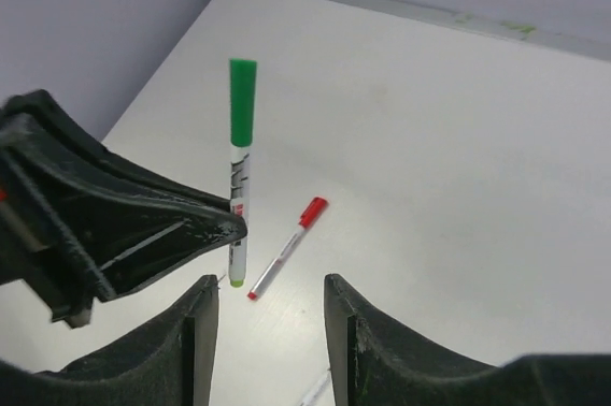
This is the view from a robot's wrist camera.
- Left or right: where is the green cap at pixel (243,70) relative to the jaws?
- Left.
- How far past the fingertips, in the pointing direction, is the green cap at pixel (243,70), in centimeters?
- Around 9.0 centimeters.
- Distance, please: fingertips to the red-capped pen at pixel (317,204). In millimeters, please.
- Around 343 millimeters.
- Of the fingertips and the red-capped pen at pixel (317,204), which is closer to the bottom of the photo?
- The fingertips.
